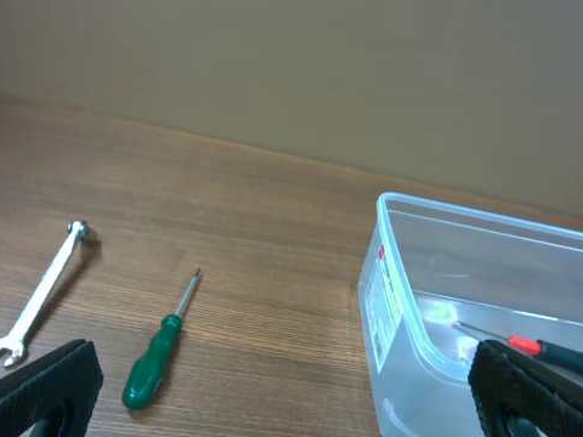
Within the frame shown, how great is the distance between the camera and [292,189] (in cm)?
52.1

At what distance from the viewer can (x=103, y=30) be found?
53.8cm

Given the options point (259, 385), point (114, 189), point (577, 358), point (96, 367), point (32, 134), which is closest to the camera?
point (96, 367)

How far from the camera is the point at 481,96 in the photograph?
55.8 cm

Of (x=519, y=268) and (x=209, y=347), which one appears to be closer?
(x=209, y=347)

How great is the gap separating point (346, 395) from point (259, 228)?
0.663 feet

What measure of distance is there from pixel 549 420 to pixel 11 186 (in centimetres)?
47.7

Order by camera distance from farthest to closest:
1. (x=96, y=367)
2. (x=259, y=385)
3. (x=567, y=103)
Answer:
(x=567, y=103) > (x=259, y=385) > (x=96, y=367)

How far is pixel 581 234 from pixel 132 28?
22.88 inches

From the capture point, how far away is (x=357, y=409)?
10.75 inches

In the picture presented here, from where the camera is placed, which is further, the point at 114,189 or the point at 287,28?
the point at 287,28

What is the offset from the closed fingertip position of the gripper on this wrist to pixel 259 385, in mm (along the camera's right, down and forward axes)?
(-21, 82, 178)

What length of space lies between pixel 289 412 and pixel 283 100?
1.429ft

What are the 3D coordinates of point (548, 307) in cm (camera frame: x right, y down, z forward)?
(25.8, 9.0, 39.5)

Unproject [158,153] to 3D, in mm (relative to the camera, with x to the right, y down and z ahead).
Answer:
(-179, -87, 528)

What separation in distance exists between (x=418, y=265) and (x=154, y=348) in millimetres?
241

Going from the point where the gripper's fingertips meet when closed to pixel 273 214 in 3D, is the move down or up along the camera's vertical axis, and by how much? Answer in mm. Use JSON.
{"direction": "up", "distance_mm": 39}

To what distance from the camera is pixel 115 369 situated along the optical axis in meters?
0.26

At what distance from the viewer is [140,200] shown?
1.401 ft

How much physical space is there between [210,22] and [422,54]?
0.29 metres

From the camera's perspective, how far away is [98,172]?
17.96 inches

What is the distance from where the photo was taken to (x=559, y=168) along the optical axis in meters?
0.61

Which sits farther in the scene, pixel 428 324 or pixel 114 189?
pixel 114 189

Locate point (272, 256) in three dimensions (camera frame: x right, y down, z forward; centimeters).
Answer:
(-1.9, 3.8, 39.4)

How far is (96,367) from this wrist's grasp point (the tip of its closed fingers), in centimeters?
4.6

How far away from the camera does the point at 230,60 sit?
550mm

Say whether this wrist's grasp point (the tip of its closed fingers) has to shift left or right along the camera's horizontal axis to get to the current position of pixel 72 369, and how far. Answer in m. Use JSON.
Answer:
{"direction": "left", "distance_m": 0.045}
